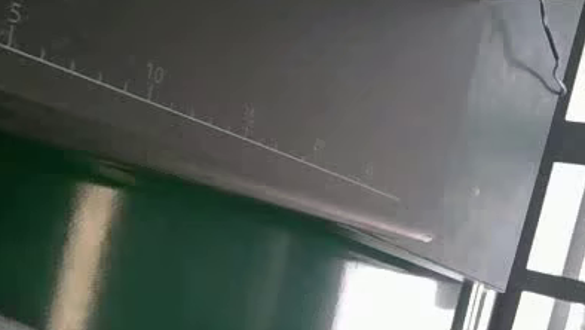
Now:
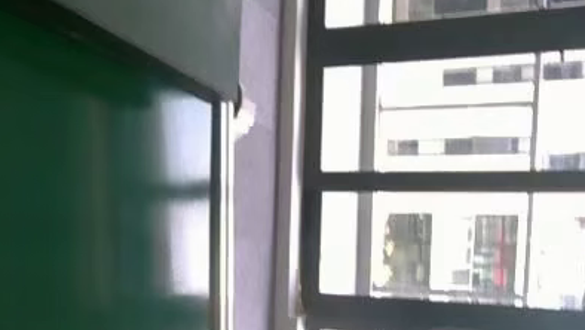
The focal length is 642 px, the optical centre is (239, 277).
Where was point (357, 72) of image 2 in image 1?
[584, 170]
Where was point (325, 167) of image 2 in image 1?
[531, 265]
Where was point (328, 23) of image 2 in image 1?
[569, 115]
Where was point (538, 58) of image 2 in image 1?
out of view
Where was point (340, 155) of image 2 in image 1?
[548, 252]
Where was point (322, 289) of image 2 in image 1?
out of view
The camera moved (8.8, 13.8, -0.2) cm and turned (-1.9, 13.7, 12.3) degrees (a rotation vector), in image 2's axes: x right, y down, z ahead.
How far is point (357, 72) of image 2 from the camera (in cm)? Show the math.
Match in image 1: (584, 170)
Lens distortion: small
With the camera's turn undone = (584, 170) rotated by (1.9, -13.7, -12.3) degrees = (379, 108)
Shift in y = 108 - 72 = 36 px
Pixels from centre = 108 - 277 = -169 px
Depth = (focal length * move down - pixels from centre * move ahead) / shift = (642 * 13.8 - (-169) * (-0.2)) / 36 = (8859.6 - 33.8) / 36 = 8825.8 / 36 = 245.2 cm
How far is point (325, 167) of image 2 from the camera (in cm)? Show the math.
Match in image 1: (531, 265)
Lens distortion: small
With the camera's turn undone = (531, 265) rotated by (1.9, -13.7, -12.3) degrees = (352, 203)
Shift in y = 203 - 167 = 36 px
Pixels from centre = 203 - 277 = -74 px
Depth = (focal length * move down - pixels from centre * move ahead) / shift = (642 * 13.8 - (-74) * (-0.2)) / 36 = (8859.6 - 14.8) / 36 = 8844.8 / 36 = 245.7 cm
